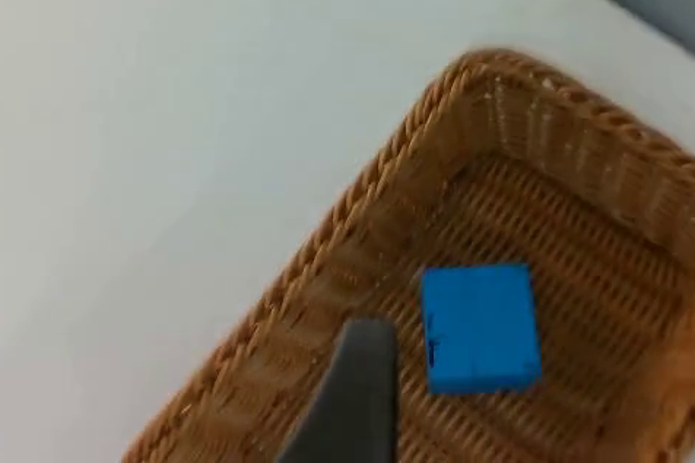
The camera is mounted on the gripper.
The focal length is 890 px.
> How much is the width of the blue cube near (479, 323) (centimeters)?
About 5 centimeters
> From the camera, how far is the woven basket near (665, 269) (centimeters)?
About 45 centimeters
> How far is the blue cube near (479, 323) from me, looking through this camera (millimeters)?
About 395 millimeters
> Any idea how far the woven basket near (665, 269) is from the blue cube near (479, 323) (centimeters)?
About 12 centimeters
